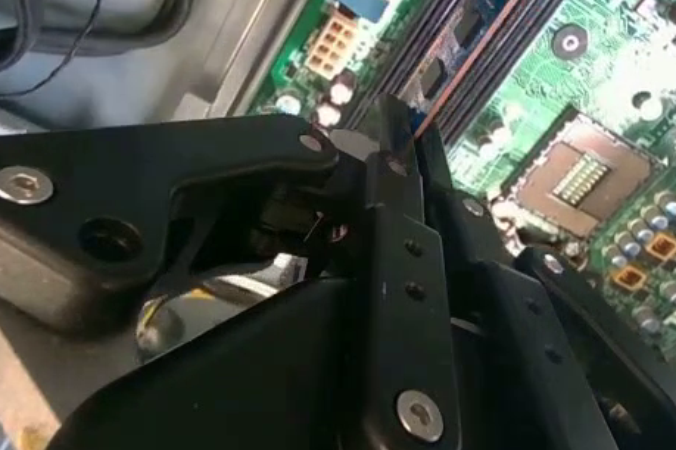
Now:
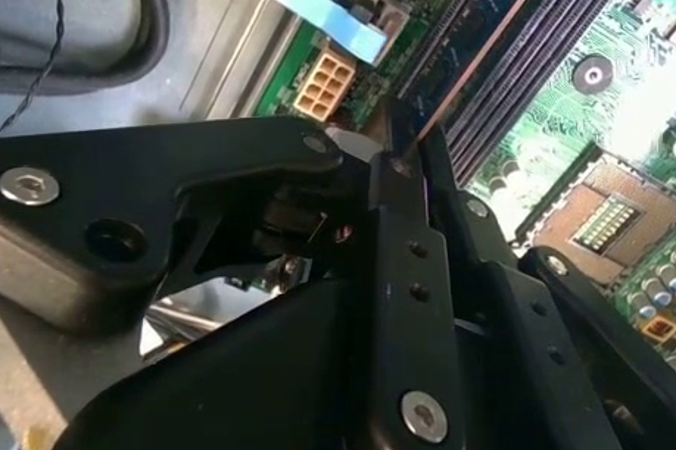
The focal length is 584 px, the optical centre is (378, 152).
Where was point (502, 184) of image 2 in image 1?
[489, 141]
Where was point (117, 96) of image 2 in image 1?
[146, 56]
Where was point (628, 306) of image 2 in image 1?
[602, 258]
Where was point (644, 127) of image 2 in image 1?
[615, 90]
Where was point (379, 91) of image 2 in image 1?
[380, 55]
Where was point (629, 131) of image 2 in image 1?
[602, 95]
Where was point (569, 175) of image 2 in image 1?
[549, 134]
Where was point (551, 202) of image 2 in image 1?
[533, 159]
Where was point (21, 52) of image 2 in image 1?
[59, 15]
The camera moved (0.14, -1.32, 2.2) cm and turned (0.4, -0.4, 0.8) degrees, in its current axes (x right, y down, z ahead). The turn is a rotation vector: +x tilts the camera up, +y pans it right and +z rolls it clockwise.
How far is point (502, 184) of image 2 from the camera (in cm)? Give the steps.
Match in image 1: (489, 141)
Lens distortion: small
Without the rotation = (489, 141) rotated by (-0.4, 0.4, -0.8) degrees = (493, 143)
Parallax in y = 143 - 184 = -41 px
Pixels from centre = 143 - 152 = -9 px
Depth = (focal length · move down - pixels from centre · move ahead) / parallax = (584 · (-1.32) - (-9) · 2.2) / (-41) = (-770.88 - (-19.8)) / (-41) = -751.08 / (-41) = 18.3 cm
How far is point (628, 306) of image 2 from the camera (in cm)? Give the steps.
Match in image 1: (602, 258)
Lens distortion: small
Without the rotation = (602, 258) rotated by (-0.4, 0.4, -0.8) degrees = (608, 259)
Parallax in y = 259 - 306 = -47 px
Pixels from centre = 259 - 152 = 107 px
Depth = (focal length · move down - pixels from centre · move ahead) / parallax = (584 · (-1.32) - 107 · 2.2) / (-47) = (-770.88 - 235.4) / (-47) = -1006.28 / (-47) = 21.4 cm
